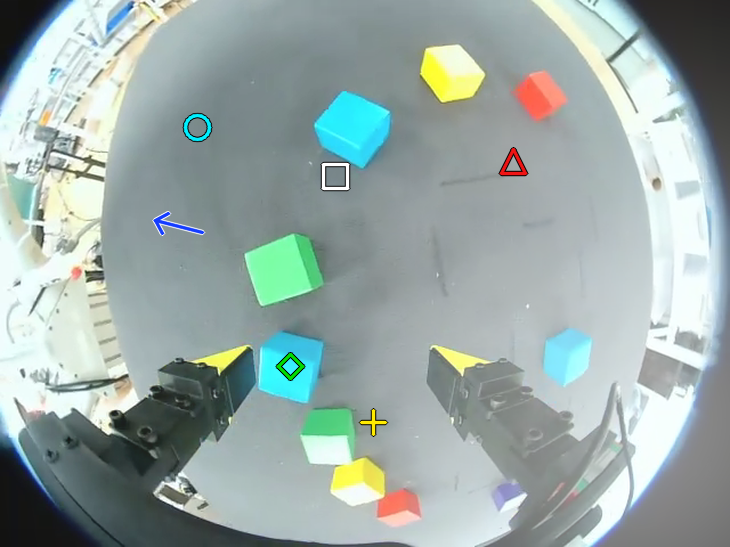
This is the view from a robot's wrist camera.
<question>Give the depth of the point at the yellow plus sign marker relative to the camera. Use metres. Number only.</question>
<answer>0.15</answer>
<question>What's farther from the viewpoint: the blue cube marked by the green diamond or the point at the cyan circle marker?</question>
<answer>point at the cyan circle marker</answer>
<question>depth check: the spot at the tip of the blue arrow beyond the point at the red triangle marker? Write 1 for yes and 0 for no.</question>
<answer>1</answer>
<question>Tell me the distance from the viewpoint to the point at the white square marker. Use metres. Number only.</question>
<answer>0.14</answer>
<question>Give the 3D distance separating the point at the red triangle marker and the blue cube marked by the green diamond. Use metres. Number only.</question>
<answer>0.19</answer>
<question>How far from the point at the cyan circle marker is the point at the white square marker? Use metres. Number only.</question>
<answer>0.14</answer>
